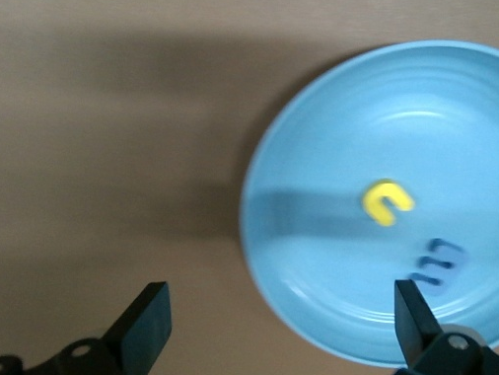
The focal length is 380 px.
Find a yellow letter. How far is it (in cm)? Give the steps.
Position in the image: (377, 204)
Edge pixels: (372, 217), (401, 188)
Size in pixels = √((401 - 372)² + (217 - 188)²) = 41 px
True size ≈ 2.4 cm
Distance from the camera = focal length · true size / size in pixels = 380 · 2.4 / 41 = 22.2 cm
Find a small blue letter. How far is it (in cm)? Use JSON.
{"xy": [441, 262], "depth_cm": 23.6}
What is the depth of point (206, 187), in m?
0.225
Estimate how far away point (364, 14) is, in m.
0.201
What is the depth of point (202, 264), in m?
0.239
